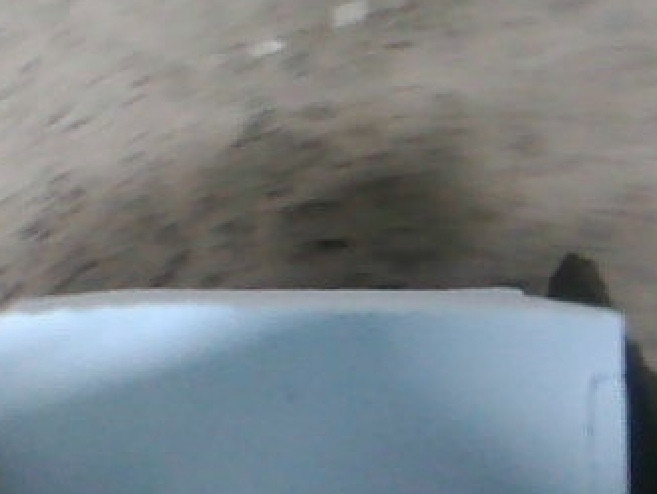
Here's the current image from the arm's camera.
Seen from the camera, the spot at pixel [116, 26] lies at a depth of 0.17 metres.
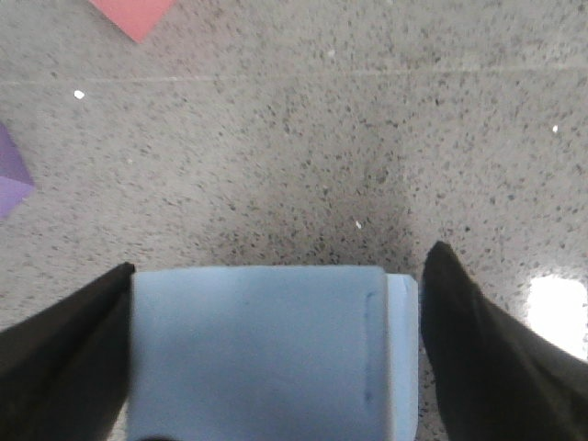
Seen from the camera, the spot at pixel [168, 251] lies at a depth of 0.25 metres.
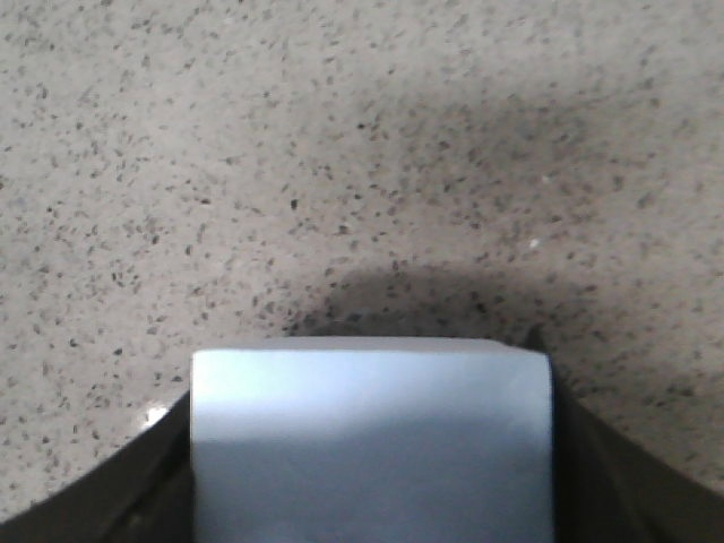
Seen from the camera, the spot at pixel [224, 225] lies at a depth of 0.16 metres.
